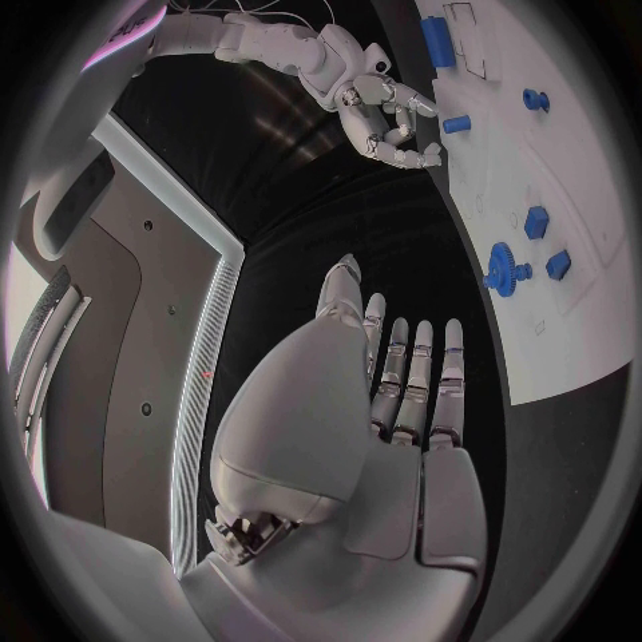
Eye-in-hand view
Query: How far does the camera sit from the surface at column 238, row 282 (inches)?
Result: 64.3 in
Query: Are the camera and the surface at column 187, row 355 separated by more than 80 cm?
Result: Yes
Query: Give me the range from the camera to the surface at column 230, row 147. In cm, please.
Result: 91.5 cm
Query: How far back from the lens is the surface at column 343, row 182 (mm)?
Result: 1113 mm
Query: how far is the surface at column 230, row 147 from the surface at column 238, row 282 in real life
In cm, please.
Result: 97.5 cm
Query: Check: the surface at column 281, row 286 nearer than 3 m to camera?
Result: Yes
